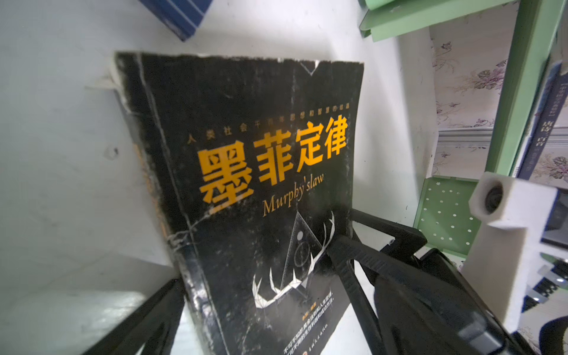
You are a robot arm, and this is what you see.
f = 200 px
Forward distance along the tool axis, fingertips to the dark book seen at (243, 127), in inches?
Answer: 1.1 inches ahead.
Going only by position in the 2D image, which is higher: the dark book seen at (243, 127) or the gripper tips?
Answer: In the 2D image, the dark book seen at (243, 127) appears higher than the gripper tips.
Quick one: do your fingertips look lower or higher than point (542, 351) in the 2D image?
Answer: In the 2D image, the fingertips appear higher than point (542, 351).
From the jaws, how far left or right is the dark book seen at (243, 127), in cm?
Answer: Looks like 1.5 centimeters to the left.
